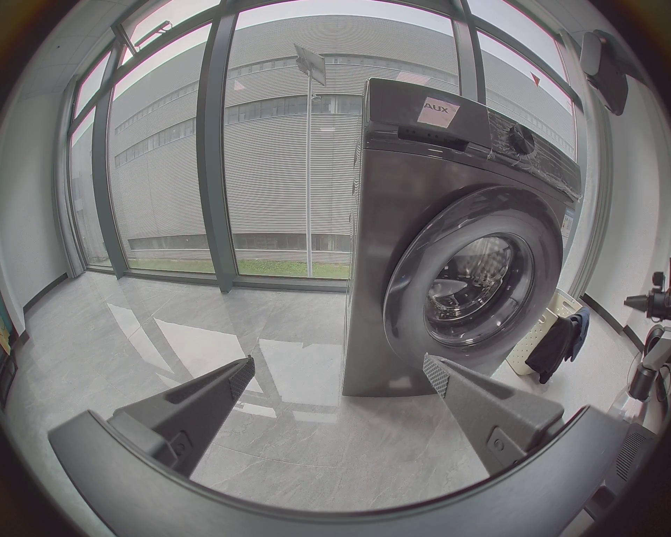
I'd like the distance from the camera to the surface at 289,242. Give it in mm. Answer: 1122 mm.
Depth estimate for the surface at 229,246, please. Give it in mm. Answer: 1110 mm.
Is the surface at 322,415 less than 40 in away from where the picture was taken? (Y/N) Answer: Y.
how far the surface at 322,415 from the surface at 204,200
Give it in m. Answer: 1.179 m.
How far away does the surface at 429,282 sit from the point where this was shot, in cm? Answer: 32.1 cm.
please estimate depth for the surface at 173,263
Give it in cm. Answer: 118.7 cm.
